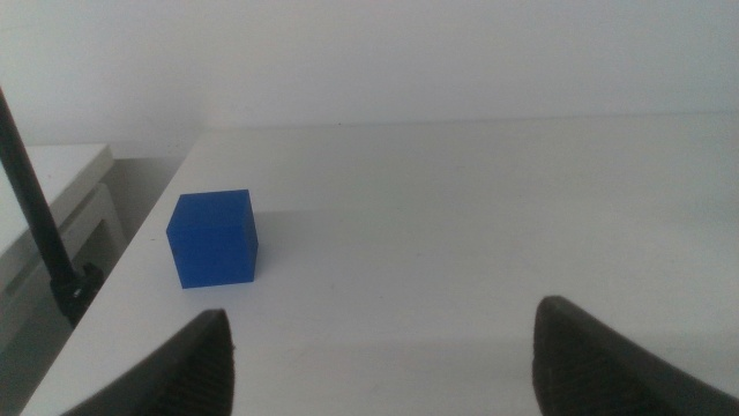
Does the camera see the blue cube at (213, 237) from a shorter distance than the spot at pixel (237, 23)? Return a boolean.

True

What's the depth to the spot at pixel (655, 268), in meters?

Approx. 0.378 m

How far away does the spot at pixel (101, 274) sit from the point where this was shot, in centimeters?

Approx. 50.4 cm

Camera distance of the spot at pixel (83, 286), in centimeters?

Approx. 48.3 cm

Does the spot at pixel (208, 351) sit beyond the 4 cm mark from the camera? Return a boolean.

True

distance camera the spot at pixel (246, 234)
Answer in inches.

Approx. 14.7 in

